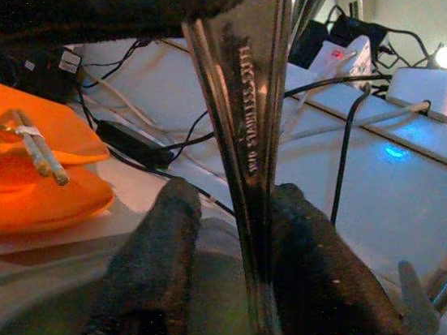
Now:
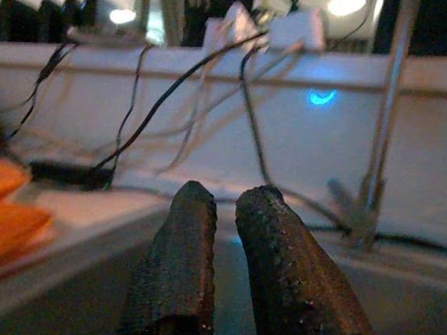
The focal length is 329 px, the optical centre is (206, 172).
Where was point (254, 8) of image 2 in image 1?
[379, 46]
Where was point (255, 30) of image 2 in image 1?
[371, 70]
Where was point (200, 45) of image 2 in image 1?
[308, 67]
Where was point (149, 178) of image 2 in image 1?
[204, 177]
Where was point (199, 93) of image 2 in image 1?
[293, 116]
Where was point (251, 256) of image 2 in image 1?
on the gripper
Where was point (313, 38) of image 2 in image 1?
[441, 105]
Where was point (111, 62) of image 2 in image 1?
hidden
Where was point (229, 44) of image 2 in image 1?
[341, 76]
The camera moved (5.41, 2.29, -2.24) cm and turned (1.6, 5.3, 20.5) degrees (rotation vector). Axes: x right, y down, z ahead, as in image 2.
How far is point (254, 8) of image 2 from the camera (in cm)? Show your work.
In image 1: (379, 46)
Lens distortion: small
With the camera's turn undone = (379, 46) rotated by (-1.6, -5.3, -20.5) degrees = (291, 16)
Shift in x = 291 − 254 = 37 px
Pixels from centre = 291 − 206 = 85 px
Depth = (focal length × move right − pixels from centre × move ahead) ÷ shift = (329 × 5.41 − 85 × (-2.24)) ÷ 37 = (1779.89 − (-190.4)) ÷ 37 = 1970.29 ÷ 37 = 53.3 cm
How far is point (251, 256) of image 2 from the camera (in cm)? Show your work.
In image 1: it moves with the camera, so can't triangulate
Depth by eye ≈ 7.4 cm
